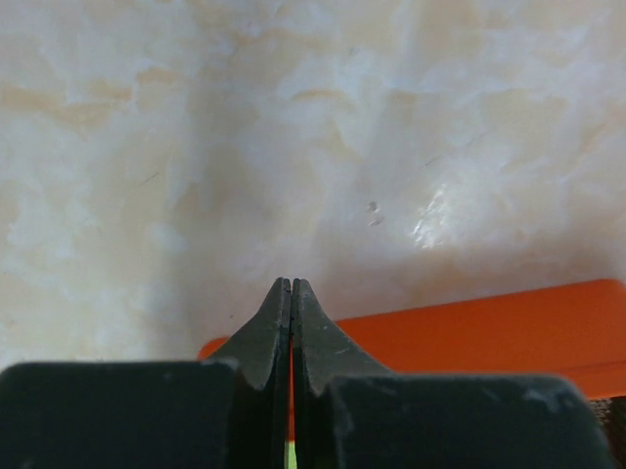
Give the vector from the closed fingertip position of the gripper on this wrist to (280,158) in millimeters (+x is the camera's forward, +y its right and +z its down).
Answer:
(12, -5, -48)

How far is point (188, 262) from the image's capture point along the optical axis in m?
0.175

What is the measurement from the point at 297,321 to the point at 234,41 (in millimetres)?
100

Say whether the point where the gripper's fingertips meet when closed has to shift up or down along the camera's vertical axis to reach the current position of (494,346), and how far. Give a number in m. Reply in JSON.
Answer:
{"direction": "down", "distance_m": 0.022}

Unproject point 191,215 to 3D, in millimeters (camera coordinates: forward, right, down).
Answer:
(167, -49, -8)

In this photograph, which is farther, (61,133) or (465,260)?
(465,260)

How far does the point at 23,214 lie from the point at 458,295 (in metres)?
0.185

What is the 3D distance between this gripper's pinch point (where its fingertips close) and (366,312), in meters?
0.052

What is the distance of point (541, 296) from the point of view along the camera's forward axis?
0.183 meters

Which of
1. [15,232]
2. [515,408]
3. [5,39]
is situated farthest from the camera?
[15,232]

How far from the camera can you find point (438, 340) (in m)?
0.166

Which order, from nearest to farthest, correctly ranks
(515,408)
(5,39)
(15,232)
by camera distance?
(515,408)
(5,39)
(15,232)

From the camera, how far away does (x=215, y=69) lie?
0.148m

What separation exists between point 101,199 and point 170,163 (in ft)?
0.107

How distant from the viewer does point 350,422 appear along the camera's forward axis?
3.1cm

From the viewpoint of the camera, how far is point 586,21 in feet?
0.486

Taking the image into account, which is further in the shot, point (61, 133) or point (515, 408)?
point (61, 133)

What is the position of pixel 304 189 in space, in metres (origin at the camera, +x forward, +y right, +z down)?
(0.165, -0.003, -0.018)

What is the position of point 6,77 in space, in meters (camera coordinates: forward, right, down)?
(0.145, -0.110, -0.056)

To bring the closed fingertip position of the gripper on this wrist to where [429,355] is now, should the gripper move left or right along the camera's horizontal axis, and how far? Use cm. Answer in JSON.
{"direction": "right", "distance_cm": 5.0}

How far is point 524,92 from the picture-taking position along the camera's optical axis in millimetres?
156

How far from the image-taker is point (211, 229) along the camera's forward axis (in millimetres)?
170

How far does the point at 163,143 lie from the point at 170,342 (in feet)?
0.297

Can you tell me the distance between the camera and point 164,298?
18.1 cm

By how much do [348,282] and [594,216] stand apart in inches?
4.06

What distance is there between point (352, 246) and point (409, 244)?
0.023 meters

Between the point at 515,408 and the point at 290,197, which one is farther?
the point at 290,197
